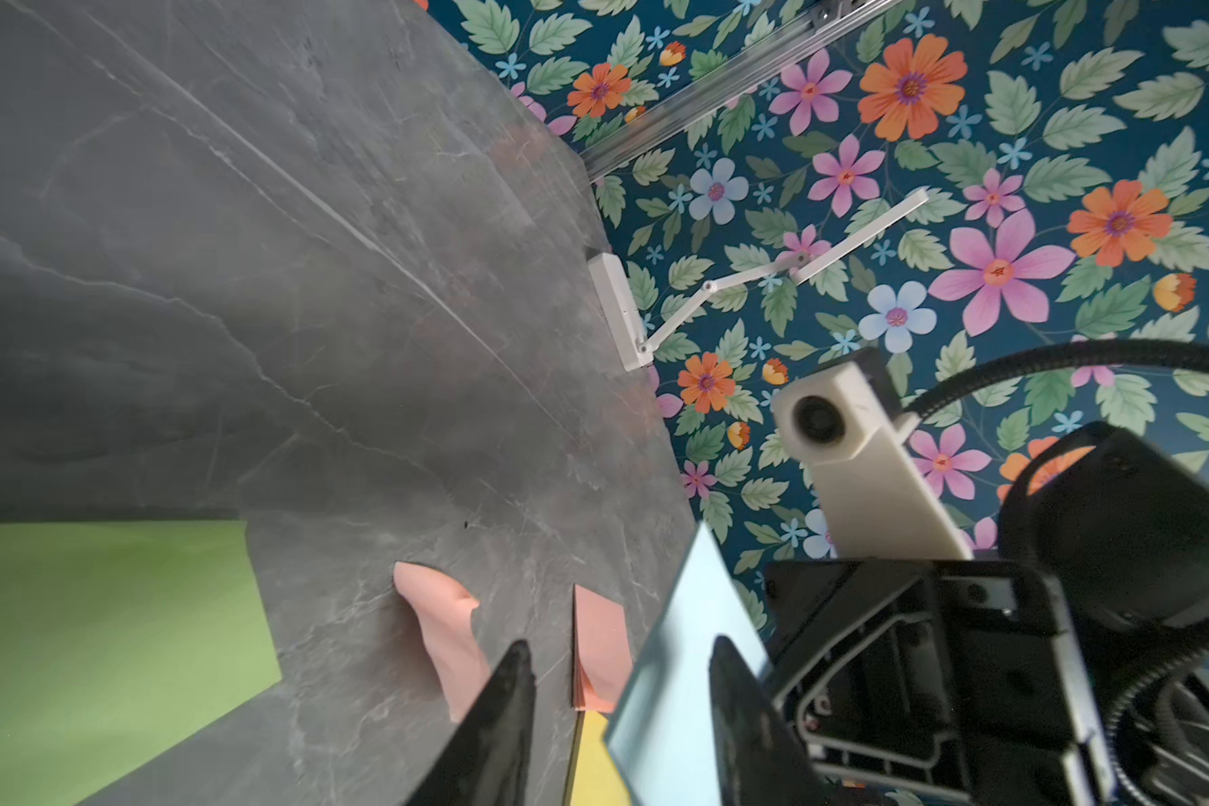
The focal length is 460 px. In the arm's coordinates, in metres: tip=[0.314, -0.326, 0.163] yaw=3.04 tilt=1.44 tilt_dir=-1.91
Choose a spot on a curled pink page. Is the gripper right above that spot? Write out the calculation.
Curled pink page: at (441, 600)
Spot straight below the gripper: (221, 749)
Gap right in the image ≈ 0.059 m
Gap up in the image ≈ 0.068 m
Image right, in the arm's axes = (cos(yaw), sin(yaw)) = (cos(3.04), sin(3.04)) = (-0.995, 0.101)
Image up, in the arm's axes = (-sin(yaw), cos(yaw)) = (-0.101, -0.995)
Move = gap right * image right + gap up * image up = 0.059 * (-0.995, 0.101) + 0.068 * (-0.101, -0.995) = (-0.066, -0.062) m
Goal = tip + move = (0.314, -0.326) + (-0.066, -0.062) = (0.248, -0.388) m
Length of the move = sqrt((-0.066)^2 + (-0.062)^2) = 0.091 m
Lined up (within 0.02 m)? 0.091 >= 0.02, so no
